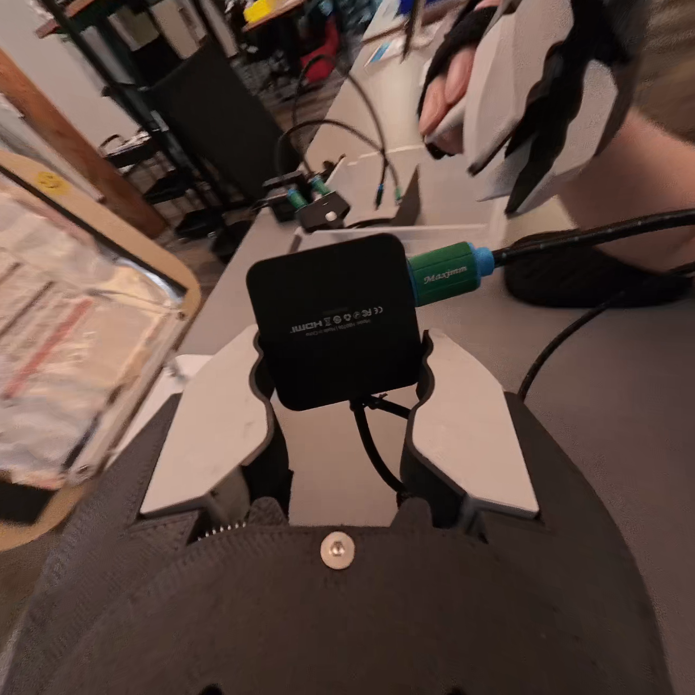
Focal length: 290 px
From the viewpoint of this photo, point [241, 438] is 7 centimeters away.
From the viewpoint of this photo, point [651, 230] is 11 centimeters away.
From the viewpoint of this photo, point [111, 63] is 201 centimeters away.
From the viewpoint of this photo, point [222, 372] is 10 centimeters away.
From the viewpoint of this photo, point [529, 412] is 8 centimeters away.
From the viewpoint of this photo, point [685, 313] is 32 centimeters away.
